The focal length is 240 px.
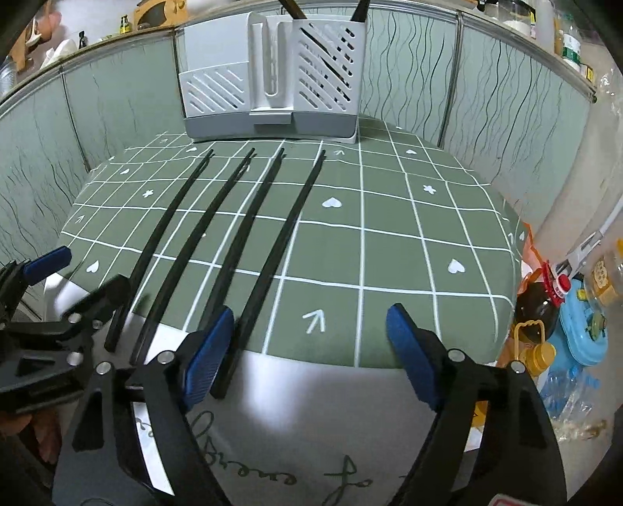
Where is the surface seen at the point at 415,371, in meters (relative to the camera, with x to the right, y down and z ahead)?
(0.042, 0.048, 0.078)

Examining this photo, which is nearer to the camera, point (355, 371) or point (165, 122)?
point (355, 371)

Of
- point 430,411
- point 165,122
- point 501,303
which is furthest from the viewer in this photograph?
point 165,122

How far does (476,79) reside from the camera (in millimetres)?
342

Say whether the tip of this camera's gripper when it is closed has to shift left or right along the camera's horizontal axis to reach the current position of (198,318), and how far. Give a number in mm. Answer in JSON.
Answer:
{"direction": "left", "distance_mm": 65}

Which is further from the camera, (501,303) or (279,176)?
(279,176)

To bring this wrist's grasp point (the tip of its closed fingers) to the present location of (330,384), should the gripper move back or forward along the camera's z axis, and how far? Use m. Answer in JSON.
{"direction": "back", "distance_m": 0.027}

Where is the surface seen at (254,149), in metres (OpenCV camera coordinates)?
(-0.063, -0.113, 0.253)

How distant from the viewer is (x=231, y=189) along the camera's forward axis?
20.6 centimetres

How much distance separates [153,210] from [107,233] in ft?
0.186

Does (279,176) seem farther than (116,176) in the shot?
No

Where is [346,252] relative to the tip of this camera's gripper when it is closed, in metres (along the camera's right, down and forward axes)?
(0.024, -0.034, 0.029)

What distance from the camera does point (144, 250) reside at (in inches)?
6.21

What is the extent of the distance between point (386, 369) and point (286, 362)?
0.051m

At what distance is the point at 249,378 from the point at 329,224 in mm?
118

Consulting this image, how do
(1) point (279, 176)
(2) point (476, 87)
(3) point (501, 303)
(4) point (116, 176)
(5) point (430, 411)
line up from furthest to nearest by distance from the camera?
(2) point (476, 87) > (4) point (116, 176) > (1) point (279, 176) > (3) point (501, 303) > (5) point (430, 411)

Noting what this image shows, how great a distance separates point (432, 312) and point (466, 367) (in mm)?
66

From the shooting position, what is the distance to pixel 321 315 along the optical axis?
0.129 meters

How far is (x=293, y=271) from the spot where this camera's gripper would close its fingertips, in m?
0.031

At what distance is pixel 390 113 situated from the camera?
1.704 ft

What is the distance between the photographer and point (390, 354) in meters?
0.113

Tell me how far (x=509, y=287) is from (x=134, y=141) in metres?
0.966

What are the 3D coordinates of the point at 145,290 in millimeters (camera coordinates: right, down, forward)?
(-112, 29, 134)

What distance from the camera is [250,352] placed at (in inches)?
4.48

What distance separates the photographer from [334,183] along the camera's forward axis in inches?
8.37

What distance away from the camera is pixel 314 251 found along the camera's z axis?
0.521 ft

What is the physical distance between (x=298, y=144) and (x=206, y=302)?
22.0cm
